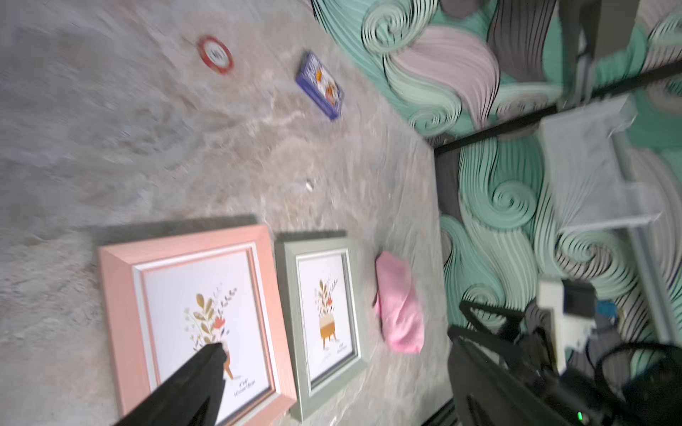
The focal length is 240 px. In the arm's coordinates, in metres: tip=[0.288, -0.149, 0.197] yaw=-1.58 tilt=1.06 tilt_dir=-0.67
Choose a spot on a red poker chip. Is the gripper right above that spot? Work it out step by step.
Red poker chip: at (216, 56)
Where the gripper would land: (186, 316)
Gap right in the picture ≈ -0.013 m, after correcting for the viewing angle (in raw pixels, the point is right of the landing spot)
Gap up in the picture ≈ 0.271 m
Picture right, in the arm's axes = (cos(yaw), sin(yaw)) = (cos(-1.58), sin(-1.58)) = (-0.009, -1.000)
Picture up, in the arm's axes = (-sin(yaw), cos(yaw)) = (1.000, -0.009)
Move = gap right * picture right + gap up * picture up = -0.013 * (-0.009, -1.000) + 0.271 * (1.000, -0.009) = (0.271, 0.011) m
New position = tip + move = (0.288, -0.149) + (0.271, 0.011) = (0.559, -0.138) m
Length of the move = sqrt(0.271^2 + 0.011^2) = 0.271 m
Lined up (within 0.02 m)? 0.271 >= 0.02, so no
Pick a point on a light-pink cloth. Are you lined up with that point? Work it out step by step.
Light-pink cloth: at (396, 306)
Where the gripper would land: (186, 316)
Gap right in the picture ≈ 0.335 m
Gap up in the picture ≈ -0.006 m, after correcting for the viewing angle (in raw pixels, the point is above the landing spot)
Picture right, in the arm's axes = (cos(yaw), sin(yaw)) = (cos(-1.58), sin(-1.58)) = (-0.009, -1.000)
Picture up, in the arm's axes = (-sin(yaw), cos(yaw)) = (1.000, -0.009)
Move = gap right * picture right + gap up * picture up = 0.335 * (-0.009, -1.000) + (-0.006) * (1.000, -0.009) = (-0.009, -0.335) m
New position = tip + move = (0.288, -0.149) + (-0.009, -0.335) = (0.279, -0.484) m
Length of the move = sqrt((-0.009)^2 + (-0.335)^2) = 0.335 m
Lined up (within 0.02 m)? 0.335 >= 0.02, so no
